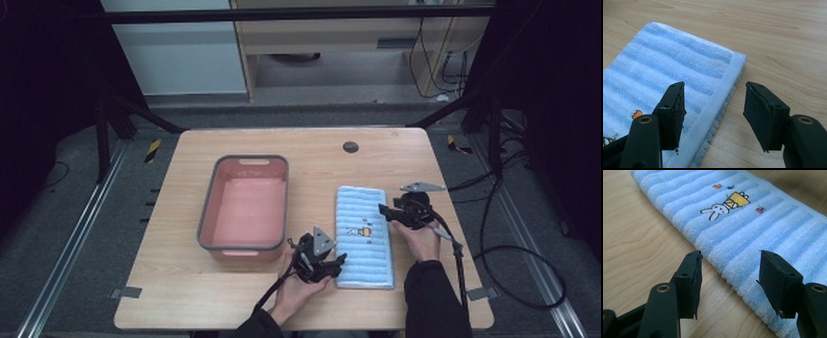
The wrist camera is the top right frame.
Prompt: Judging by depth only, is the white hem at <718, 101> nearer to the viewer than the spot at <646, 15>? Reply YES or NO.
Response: YES

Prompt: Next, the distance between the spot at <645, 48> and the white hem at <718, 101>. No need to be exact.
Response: 10 centimetres

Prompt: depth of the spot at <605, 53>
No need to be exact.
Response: 18 centimetres

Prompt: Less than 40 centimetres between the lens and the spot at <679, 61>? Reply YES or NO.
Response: YES

